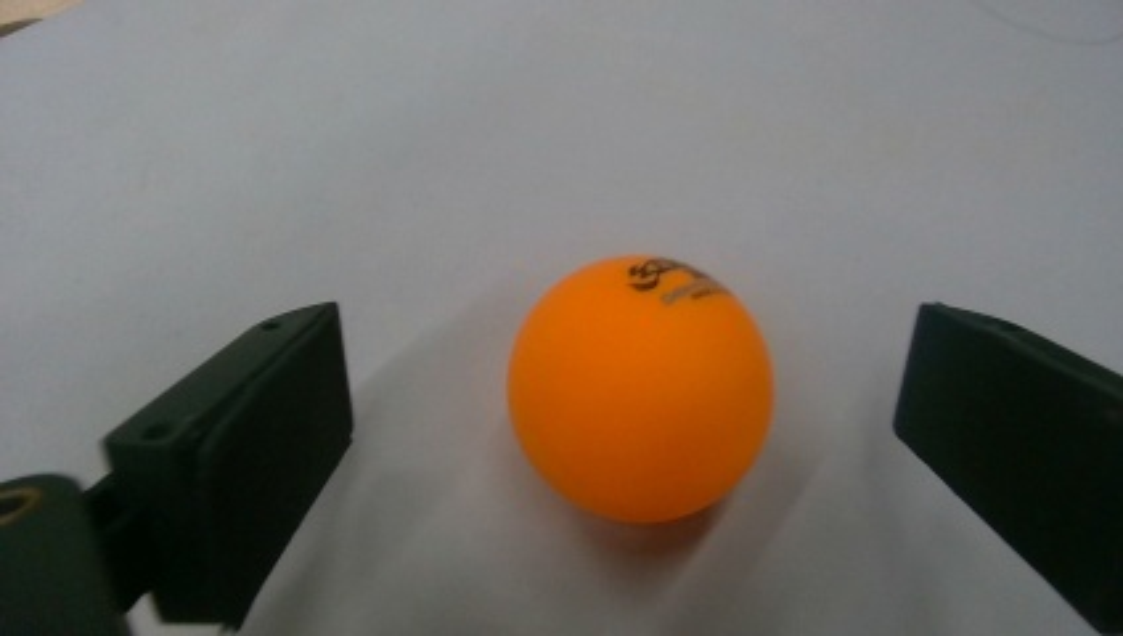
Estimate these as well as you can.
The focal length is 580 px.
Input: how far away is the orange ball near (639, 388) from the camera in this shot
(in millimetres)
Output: The camera is 74 mm from the orange ball near (639, 388).
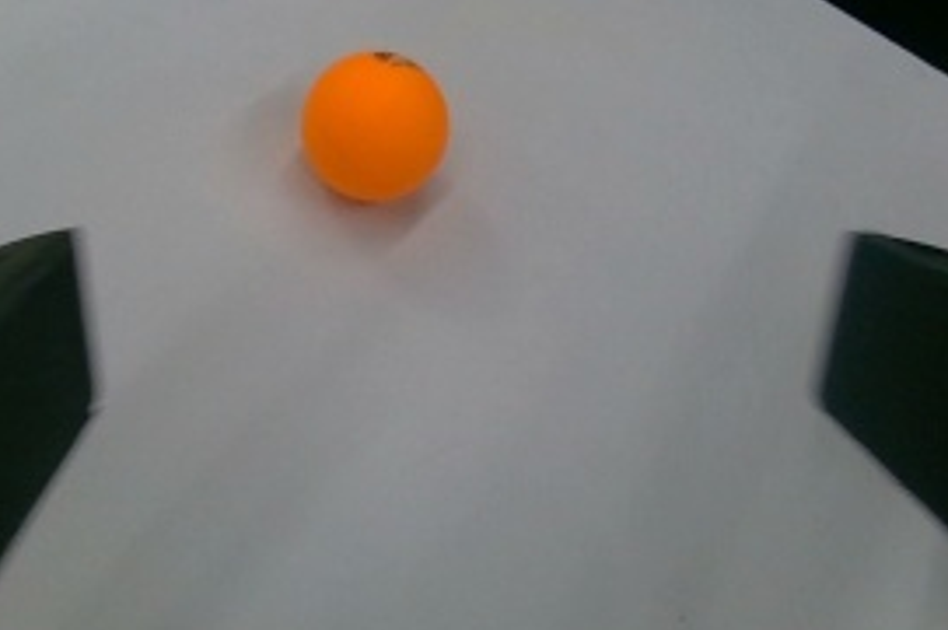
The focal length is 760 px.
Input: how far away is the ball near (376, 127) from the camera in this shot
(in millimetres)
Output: The camera is 193 mm from the ball near (376, 127).
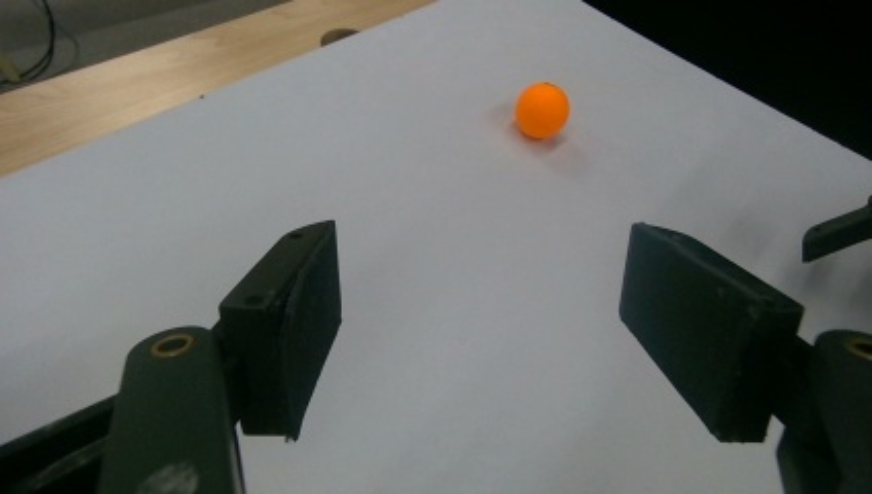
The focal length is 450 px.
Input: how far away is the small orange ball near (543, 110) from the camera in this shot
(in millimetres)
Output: The camera is 321 mm from the small orange ball near (543, 110).
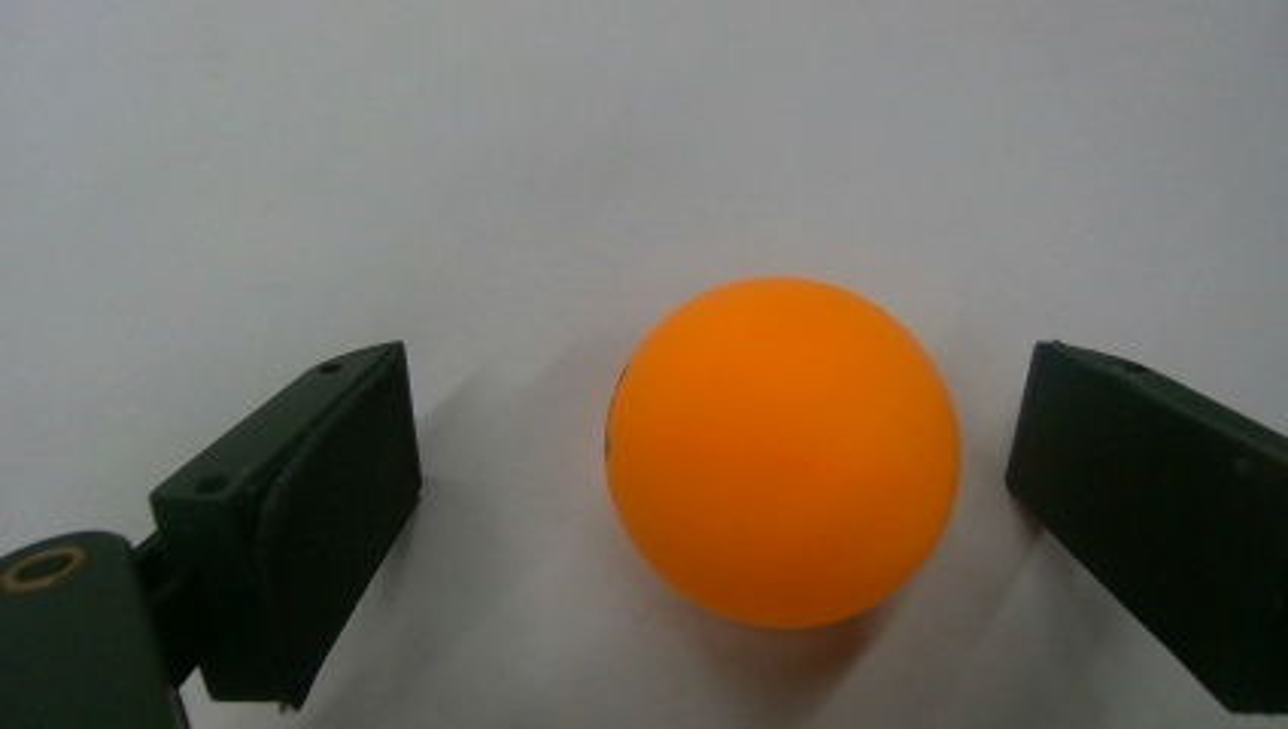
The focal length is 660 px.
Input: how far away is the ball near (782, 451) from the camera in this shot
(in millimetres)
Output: The camera is 64 mm from the ball near (782, 451).
